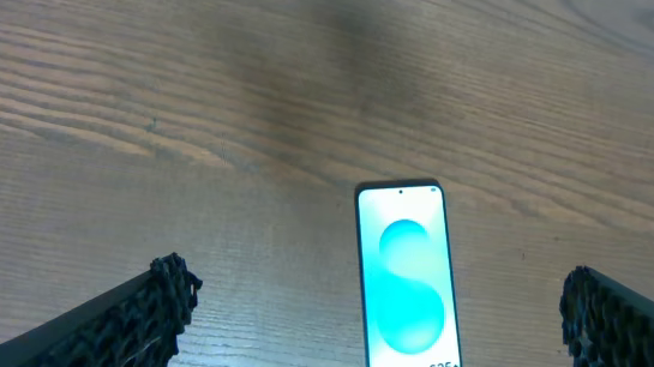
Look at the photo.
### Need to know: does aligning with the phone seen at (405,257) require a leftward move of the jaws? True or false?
False

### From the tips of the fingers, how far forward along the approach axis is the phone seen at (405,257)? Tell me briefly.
17.2 cm more.

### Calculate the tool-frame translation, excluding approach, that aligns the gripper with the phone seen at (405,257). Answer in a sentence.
The gripper should go 2.2 cm to the right and 14.1 cm down.

